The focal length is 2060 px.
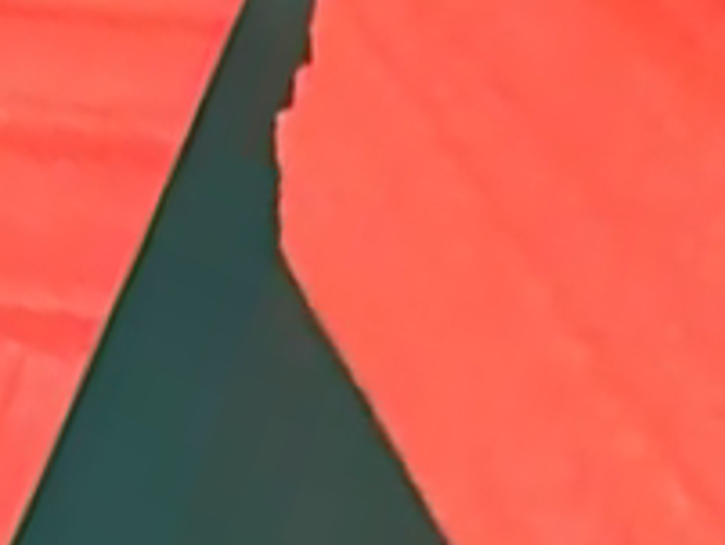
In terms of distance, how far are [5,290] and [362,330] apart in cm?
14.7

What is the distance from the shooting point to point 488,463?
394 millimetres

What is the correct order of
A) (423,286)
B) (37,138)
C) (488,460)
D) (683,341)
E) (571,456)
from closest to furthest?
(683,341) → (571,456) → (488,460) → (423,286) → (37,138)

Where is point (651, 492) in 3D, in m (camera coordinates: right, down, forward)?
(0.044, 0.034, 0.324)

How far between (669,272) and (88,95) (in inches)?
16.82

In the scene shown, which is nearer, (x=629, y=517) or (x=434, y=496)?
(x=629, y=517)

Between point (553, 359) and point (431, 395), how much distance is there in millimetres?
71

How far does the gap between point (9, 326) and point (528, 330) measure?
23.4 centimetres

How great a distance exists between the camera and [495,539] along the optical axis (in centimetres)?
39.4

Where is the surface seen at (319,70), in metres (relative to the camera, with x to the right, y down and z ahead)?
(-0.010, -0.049, 0.498)

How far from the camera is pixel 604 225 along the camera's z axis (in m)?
0.347

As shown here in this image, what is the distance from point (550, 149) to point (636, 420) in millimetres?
63

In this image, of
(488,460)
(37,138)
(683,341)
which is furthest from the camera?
(37,138)

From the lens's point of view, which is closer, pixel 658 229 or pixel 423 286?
pixel 658 229

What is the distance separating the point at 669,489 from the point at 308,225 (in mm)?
203

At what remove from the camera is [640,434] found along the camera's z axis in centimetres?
32.7

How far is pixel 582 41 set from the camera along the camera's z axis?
359mm

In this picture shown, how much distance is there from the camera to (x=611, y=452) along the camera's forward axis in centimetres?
33.8

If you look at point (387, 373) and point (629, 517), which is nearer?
point (629, 517)

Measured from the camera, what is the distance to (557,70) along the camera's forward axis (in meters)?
0.372

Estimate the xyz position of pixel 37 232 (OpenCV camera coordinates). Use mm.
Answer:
(-99, -12, 623)

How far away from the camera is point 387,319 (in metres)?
0.455

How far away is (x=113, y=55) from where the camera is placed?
0.741 metres
